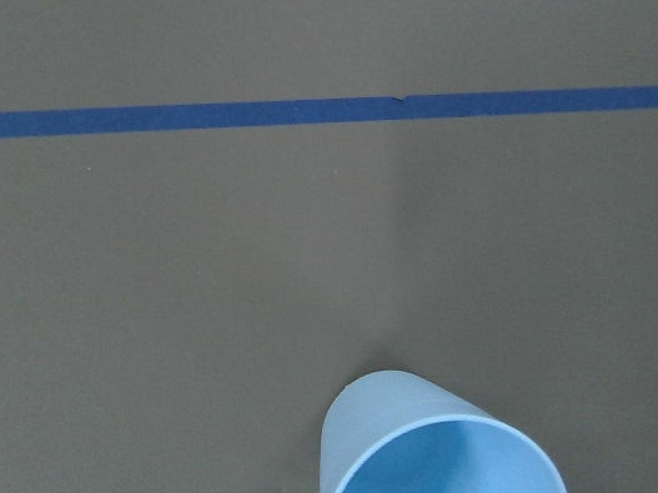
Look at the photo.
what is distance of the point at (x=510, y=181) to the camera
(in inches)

It's 10.0 in away.

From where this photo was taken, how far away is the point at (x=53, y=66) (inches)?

Estimated at 8.9 in.

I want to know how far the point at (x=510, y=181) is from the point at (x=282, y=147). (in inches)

Roughly 4.0 in in a straight line.

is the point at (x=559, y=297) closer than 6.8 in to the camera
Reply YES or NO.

NO

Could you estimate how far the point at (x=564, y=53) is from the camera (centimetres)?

Somewhere near 25.3 cm.

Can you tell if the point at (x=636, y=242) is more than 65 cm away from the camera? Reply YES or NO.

NO

